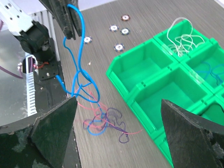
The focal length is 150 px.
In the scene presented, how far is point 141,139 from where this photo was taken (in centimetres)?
40.1

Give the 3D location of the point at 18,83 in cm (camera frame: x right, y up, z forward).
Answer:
(-32.6, 0.2, 54.7)

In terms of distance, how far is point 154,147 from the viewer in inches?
15.19

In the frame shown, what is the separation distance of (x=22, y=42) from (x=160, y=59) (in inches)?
16.68

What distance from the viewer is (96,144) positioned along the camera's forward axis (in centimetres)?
41.1

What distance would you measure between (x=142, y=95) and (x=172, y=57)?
0.139 m

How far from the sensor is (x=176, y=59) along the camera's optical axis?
41.7cm

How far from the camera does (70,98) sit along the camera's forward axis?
0.460 feet

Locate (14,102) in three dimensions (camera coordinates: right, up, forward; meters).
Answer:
(-0.318, -0.059, 0.512)

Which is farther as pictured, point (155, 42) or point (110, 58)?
point (110, 58)

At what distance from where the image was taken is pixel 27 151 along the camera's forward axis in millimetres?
75

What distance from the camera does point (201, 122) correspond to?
8.5 cm

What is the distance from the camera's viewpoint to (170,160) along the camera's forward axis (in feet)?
1.088

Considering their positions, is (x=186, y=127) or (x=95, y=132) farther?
(x=95, y=132)

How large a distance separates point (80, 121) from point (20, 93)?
9.44 inches

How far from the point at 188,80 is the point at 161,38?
167 mm

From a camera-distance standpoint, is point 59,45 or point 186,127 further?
point 59,45
